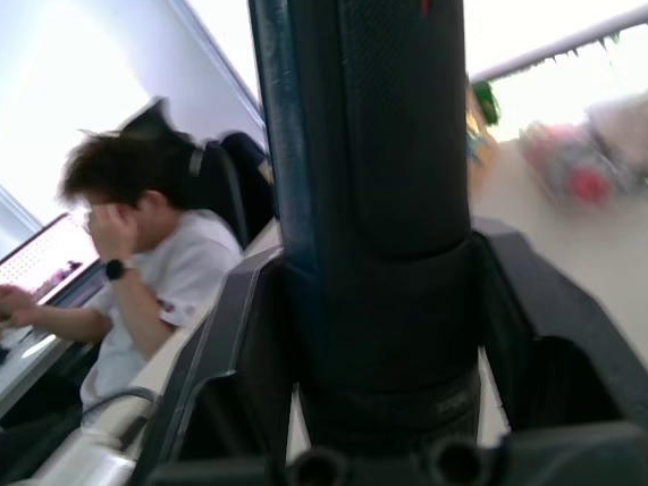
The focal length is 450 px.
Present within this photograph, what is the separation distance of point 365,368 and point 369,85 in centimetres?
4.6

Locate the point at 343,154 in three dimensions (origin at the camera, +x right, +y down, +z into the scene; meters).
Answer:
(0.003, -0.013, 0.064)

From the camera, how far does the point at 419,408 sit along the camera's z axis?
0.079 m

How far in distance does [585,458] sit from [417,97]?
49 millimetres

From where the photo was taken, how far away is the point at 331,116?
0.063 metres

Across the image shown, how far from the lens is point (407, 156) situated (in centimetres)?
6.5

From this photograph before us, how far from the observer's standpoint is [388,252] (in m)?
0.068

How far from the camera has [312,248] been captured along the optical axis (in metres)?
0.071

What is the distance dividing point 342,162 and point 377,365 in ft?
0.114

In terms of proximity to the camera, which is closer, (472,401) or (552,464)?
(552,464)

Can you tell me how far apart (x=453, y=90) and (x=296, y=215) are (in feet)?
0.102

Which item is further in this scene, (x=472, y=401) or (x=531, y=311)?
(x=472, y=401)

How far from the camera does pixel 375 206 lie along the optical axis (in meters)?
0.066

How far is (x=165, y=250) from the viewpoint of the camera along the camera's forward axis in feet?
3.145

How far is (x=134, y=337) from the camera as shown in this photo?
0.889 meters

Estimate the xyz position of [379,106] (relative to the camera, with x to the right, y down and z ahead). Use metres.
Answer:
(0.008, -0.019, 0.061)
